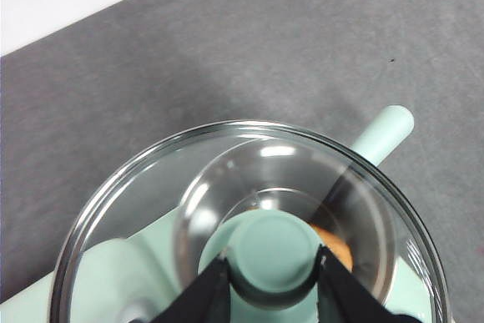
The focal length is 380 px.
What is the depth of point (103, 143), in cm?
43.6
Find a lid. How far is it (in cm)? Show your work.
Location: (189, 199)
Opposite edges: (65, 245), (432, 245)
Span in pixels = 432 - 65 = 367 px
Physical span ≈ 15.7 cm
Distance from the camera = focal length · physical span / span in pixels = 380 · 15.7 / 367 = 16.3 cm
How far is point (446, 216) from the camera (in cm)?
42.4
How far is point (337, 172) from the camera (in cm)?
18.9
